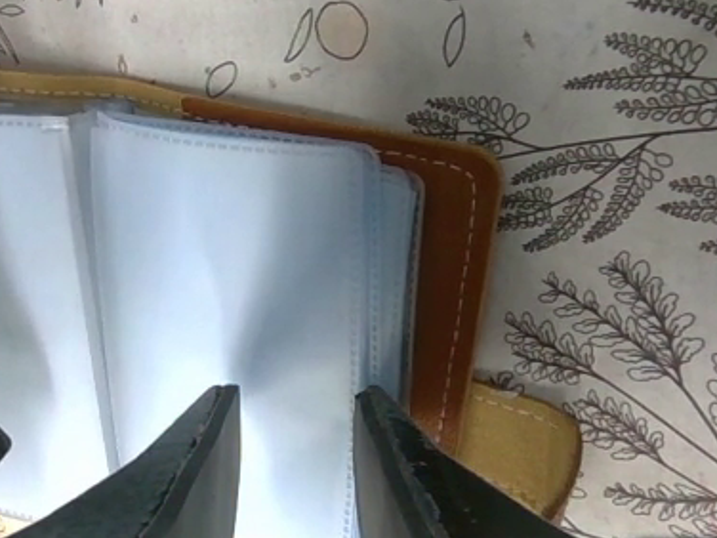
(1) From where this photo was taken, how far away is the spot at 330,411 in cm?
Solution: 15.3 cm
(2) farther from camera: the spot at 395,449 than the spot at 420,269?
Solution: no
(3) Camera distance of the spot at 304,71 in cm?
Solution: 13.8 cm
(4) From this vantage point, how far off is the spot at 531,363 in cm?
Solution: 14.0 cm
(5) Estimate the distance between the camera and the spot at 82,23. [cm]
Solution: 15.4 cm
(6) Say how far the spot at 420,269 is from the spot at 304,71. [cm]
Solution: 3.8 cm
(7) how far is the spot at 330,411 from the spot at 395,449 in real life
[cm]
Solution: 4.7 cm
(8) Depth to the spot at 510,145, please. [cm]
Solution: 12.8 cm
